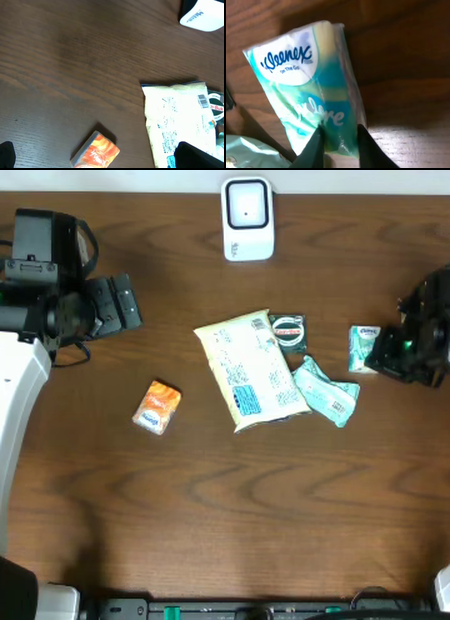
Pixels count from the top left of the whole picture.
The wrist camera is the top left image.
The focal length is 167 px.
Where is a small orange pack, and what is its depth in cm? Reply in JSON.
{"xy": [95, 157], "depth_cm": 27.5}
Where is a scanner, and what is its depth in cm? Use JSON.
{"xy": [209, 12], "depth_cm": 29.5}
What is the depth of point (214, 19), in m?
0.308
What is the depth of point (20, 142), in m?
0.282
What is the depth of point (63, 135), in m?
0.295
